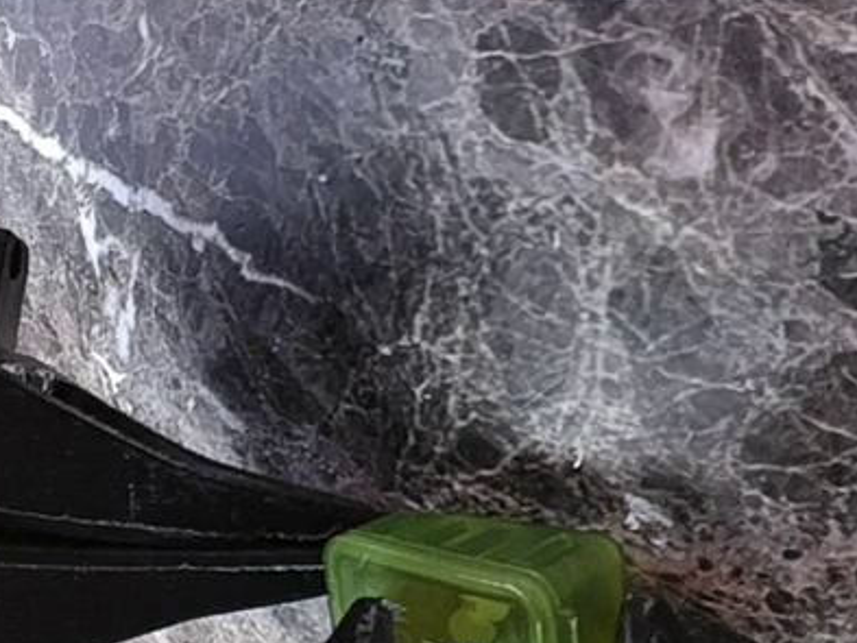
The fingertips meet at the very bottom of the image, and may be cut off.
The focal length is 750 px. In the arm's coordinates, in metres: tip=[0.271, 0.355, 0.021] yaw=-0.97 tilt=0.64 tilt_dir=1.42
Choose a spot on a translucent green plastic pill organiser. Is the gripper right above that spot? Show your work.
Translucent green plastic pill organiser: pixel (511, 609)
Where the gripper would land: (510, 631)
Error right in the picture ≈ 0.006 m
Error up in the picture ≈ 0.010 m
Picture right, in the arm's axes = (cos(yaw), sin(yaw)) = (cos(-0.97), sin(-0.97)) = (0.565, -0.825)
Picture up, in the arm's axes = (-sin(yaw), cos(yaw)) = (0.825, 0.565)
Move = error right × picture right + error up × picture up = 0.006 × (0.565, -0.825) + 0.010 × (0.825, 0.565) = (0.012, 0.001) m
Goal = tip + move = (0.271, 0.355) + (0.012, 0.001) = (0.283, 0.356) m
Distance to move = √(0.012² + 0.001²) = 0.012 m
Lined up (within 0.02 m)? 0.012 < 0.02, so yes
